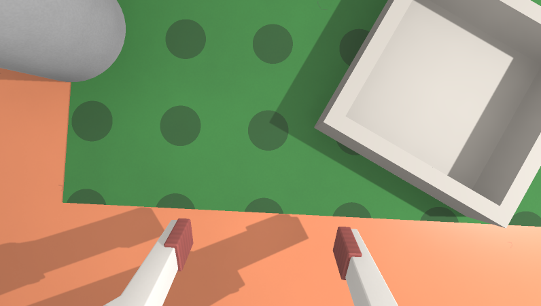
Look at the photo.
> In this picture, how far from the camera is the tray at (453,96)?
~12.5 centimetres
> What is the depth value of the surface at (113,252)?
~12.2 centimetres
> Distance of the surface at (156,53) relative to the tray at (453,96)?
~16.3 centimetres
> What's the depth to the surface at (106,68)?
~12.2 centimetres
